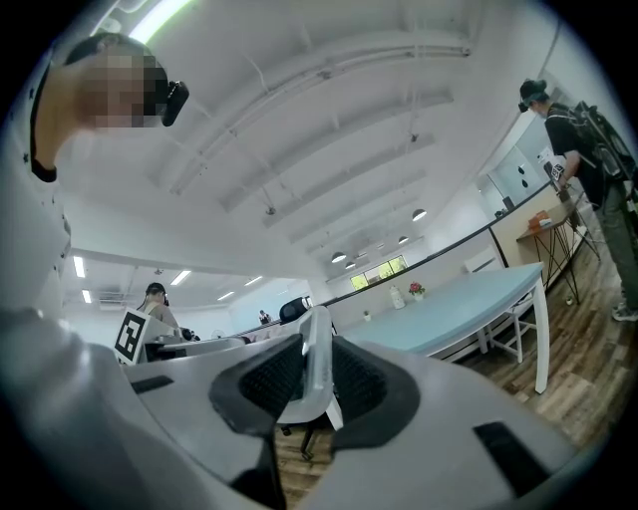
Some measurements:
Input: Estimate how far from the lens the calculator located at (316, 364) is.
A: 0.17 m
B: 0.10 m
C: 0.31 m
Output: B: 0.10 m
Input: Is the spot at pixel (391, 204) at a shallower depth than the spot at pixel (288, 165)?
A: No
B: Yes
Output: A: No
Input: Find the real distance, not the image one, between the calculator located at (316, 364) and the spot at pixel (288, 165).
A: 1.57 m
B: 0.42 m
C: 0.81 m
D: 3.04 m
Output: D: 3.04 m
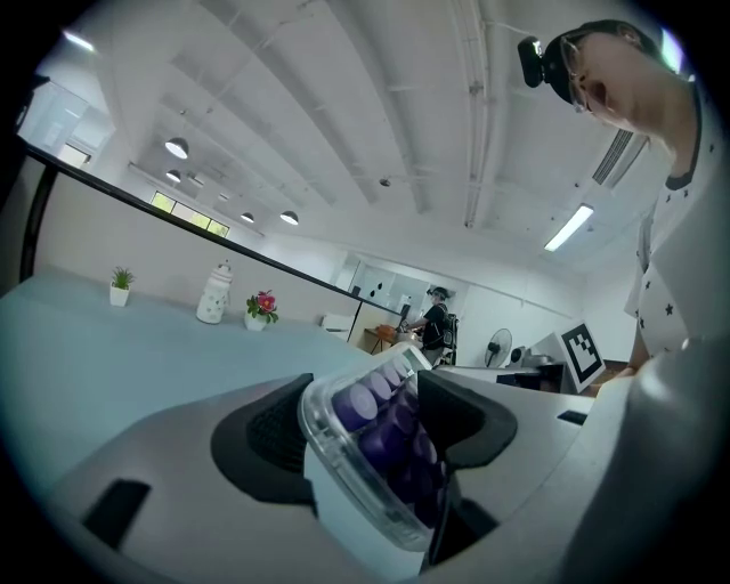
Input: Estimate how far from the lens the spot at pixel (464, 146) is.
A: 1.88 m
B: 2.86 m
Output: A: 1.88 m
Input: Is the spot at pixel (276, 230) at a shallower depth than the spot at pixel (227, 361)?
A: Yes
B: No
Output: B: No
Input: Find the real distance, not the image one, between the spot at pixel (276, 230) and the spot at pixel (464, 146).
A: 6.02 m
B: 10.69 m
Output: A: 6.02 m
